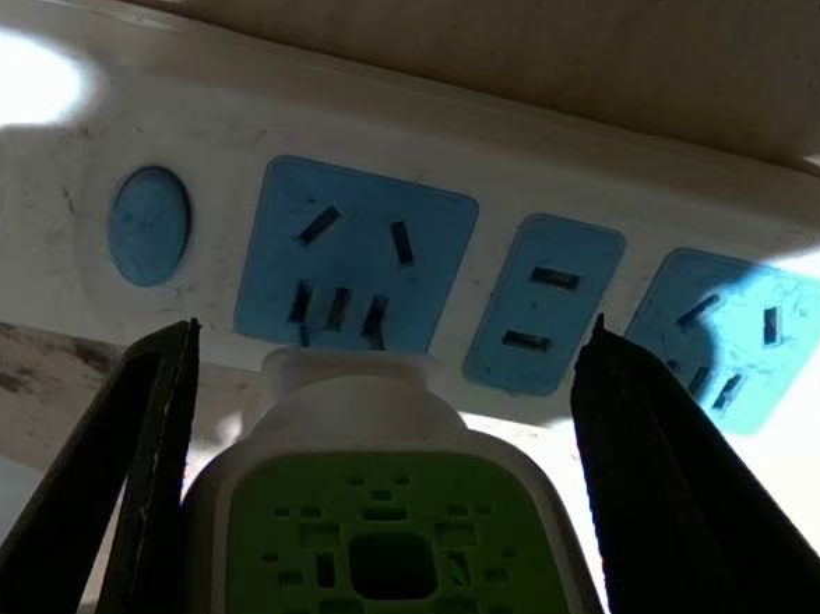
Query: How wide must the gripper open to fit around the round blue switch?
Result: 1.2 centimetres
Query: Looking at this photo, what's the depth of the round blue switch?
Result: 14.8 centimetres
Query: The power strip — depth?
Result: 14.4 centimetres
